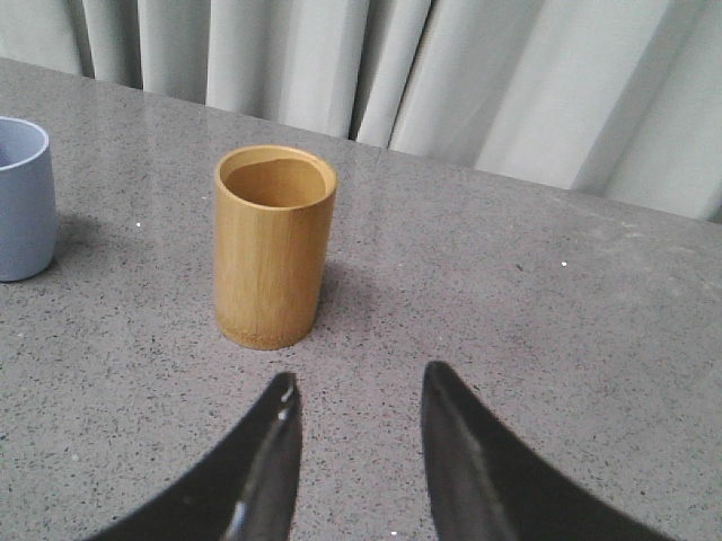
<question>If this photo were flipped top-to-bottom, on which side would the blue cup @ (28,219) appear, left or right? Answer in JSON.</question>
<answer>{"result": "left"}</answer>
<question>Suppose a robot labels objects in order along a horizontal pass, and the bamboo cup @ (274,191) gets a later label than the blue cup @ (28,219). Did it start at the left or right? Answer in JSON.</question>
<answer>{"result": "left"}</answer>
